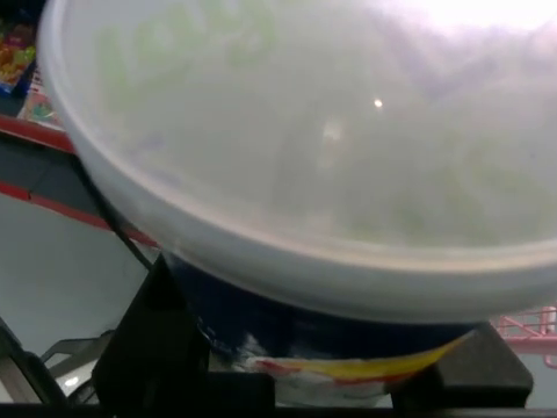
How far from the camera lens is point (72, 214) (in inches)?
44.62

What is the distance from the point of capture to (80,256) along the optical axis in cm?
117.5

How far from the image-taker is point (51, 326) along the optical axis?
3.603 ft

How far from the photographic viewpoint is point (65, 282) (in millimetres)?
1147

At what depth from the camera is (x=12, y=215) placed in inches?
48.39

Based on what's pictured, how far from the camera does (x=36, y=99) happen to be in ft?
2.626

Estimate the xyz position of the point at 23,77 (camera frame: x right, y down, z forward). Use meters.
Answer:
(-0.579, -0.299, 0.827)

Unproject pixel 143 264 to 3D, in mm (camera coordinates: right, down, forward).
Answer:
(-413, 169, 1138)

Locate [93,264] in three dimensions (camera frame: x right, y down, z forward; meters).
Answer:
(-0.584, 0.174, 1.164)

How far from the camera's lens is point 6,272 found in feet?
3.816

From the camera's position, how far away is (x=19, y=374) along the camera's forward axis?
13.80 inches

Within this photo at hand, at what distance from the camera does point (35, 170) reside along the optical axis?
118.9cm
